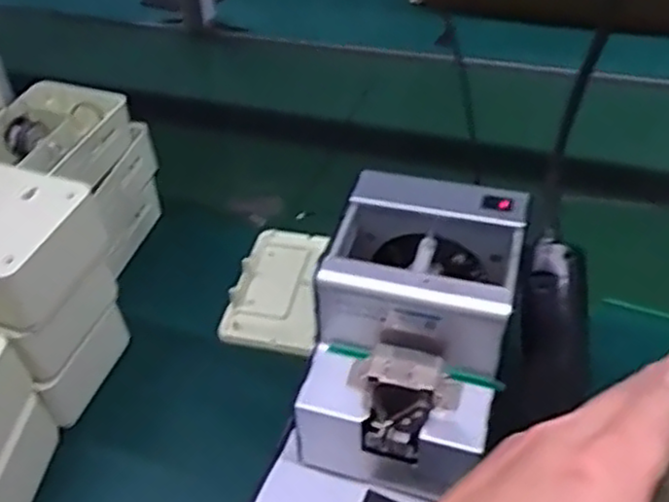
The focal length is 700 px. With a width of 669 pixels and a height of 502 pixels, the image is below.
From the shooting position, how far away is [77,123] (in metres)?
0.615

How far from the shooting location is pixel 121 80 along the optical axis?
3.416ft

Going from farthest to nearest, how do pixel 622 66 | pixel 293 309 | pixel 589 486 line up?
pixel 622 66
pixel 293 309
pixel 589 486

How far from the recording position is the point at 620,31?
0.951m

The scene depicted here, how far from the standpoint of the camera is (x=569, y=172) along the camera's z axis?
72.1cm

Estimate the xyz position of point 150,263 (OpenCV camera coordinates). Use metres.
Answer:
(-0.187, 0.012, 0.696)

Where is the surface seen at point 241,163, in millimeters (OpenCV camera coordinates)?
(-107, -100, 802)

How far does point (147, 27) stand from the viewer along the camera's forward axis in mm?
1051

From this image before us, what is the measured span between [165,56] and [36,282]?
0.690 m

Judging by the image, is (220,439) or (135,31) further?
(135,31)

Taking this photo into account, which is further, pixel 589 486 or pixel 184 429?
pixel 184 429

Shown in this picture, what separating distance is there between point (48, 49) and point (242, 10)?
0.319 metres

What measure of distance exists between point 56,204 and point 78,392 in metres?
0.156

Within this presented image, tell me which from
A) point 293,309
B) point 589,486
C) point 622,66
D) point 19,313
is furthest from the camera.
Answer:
point 622,66

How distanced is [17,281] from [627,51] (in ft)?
2.731

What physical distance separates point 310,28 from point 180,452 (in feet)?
2.561

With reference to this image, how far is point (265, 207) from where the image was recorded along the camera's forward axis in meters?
0.780

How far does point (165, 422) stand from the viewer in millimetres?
632

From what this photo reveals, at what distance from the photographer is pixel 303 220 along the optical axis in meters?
0.695

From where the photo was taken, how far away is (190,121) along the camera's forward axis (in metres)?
0.802

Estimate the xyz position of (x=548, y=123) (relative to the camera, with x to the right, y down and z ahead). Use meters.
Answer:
(0.282, -0.170, 0.963)

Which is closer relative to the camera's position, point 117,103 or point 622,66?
point 117,103

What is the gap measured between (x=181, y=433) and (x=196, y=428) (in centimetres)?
1.5
